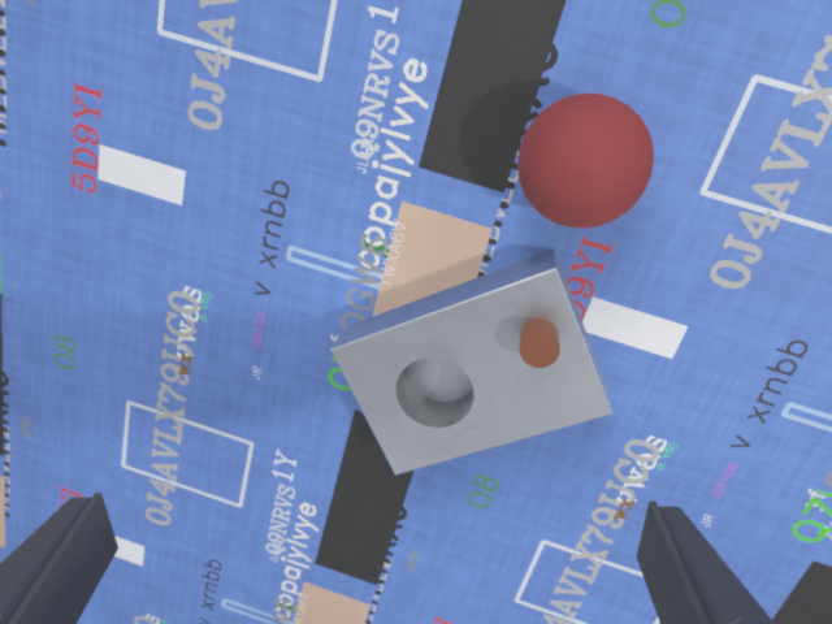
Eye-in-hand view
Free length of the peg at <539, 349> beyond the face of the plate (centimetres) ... 1
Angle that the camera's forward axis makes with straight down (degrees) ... 24
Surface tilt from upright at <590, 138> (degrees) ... 64
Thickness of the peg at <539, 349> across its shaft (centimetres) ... 1
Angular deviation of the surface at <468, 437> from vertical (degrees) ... 90
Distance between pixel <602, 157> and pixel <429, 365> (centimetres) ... 9
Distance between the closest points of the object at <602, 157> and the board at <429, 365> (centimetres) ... 1
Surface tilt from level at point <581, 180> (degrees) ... 9
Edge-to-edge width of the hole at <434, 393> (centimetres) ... 2
